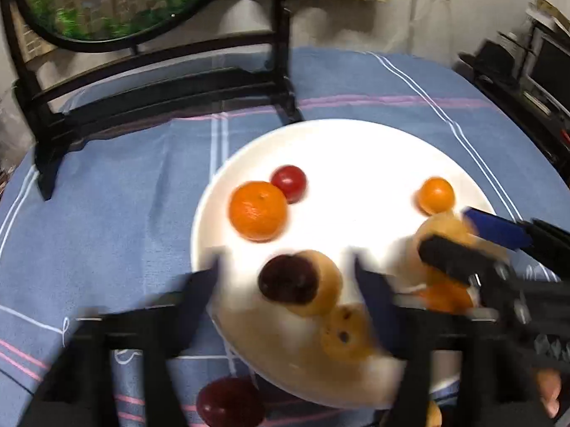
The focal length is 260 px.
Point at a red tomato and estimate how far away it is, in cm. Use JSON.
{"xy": [289, 179], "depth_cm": 20.6}
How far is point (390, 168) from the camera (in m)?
0.244
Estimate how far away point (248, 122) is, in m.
0.313
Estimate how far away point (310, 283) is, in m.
0.142
